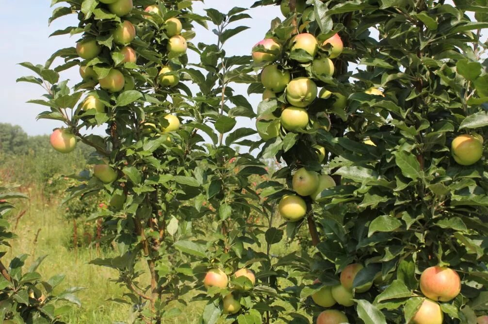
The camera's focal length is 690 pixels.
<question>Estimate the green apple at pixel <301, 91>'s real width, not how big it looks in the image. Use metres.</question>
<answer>0.07</answer>
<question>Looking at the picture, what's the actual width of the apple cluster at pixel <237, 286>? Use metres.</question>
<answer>0.11</answer>
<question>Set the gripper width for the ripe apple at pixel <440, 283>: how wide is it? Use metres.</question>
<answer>0.08</answer>
